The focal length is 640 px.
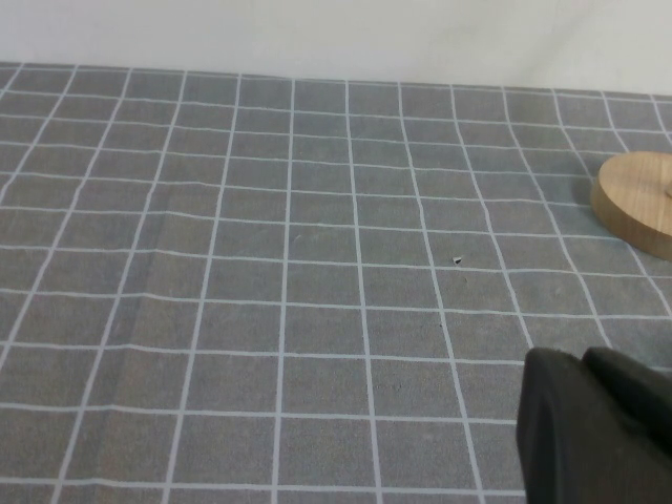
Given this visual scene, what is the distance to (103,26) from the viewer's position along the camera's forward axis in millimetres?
610

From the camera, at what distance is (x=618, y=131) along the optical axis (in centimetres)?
61.2

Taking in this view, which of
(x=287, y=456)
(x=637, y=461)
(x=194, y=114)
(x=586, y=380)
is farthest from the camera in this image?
(x=194, y=114)

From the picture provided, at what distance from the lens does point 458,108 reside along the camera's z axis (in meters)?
0.63

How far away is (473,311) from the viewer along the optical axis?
0.43 m

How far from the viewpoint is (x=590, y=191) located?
21.11 inches

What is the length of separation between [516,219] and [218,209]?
23.3 cm

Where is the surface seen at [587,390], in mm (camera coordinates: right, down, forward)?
(38, 20, 97)

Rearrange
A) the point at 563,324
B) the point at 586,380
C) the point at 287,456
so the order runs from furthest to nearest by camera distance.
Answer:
1. the point at 563,324
2. the point at 287,456
3. the point at 586,380

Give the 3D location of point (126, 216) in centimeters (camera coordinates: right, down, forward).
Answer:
(-15.9, -3.1, 48.3)

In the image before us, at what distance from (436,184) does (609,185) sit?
13.5 centimetres

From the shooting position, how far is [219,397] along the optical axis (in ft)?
1.20

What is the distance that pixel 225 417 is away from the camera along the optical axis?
0.36 meters

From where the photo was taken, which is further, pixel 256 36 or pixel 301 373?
pixel 256 36

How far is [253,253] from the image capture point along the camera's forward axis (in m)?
0.46

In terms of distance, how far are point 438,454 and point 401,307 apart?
0.361 feet

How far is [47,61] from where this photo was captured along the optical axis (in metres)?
0.63

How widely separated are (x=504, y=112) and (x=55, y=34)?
0.44 meters

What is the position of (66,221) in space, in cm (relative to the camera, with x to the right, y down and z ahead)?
(-20.1, -2.8, 47.6)

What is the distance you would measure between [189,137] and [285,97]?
0.367ft

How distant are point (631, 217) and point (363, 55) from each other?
298mm

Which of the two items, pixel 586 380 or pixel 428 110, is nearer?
pixel 586 380

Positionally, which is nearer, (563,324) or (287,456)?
(287,456)
